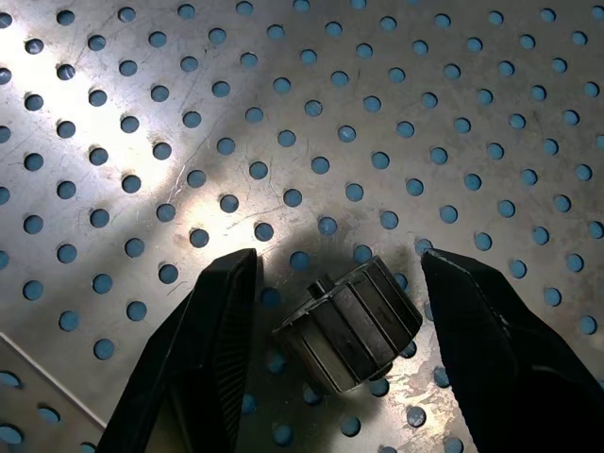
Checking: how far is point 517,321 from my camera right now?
Looks like 66 millimetres.
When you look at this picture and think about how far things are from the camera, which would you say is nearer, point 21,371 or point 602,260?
It looks like point 21,371 is nearer.
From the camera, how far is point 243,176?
Estimated at 122 millimetres.
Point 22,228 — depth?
I'd estimate 112 millimetres.
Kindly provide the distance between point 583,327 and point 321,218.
Roughly 95 millimetres in a straight line.
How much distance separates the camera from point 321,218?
Point 321,218 sits about 122 millimetres away.
